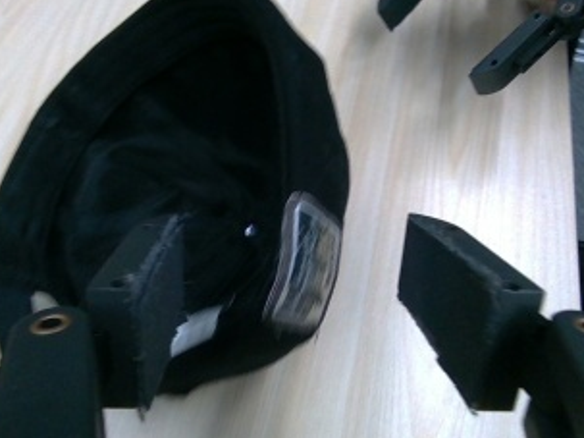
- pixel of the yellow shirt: no yellow shirt visible
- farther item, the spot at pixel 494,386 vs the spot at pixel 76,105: the spot at pixel 76,105
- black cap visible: yep
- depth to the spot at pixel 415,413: 20.1 cm
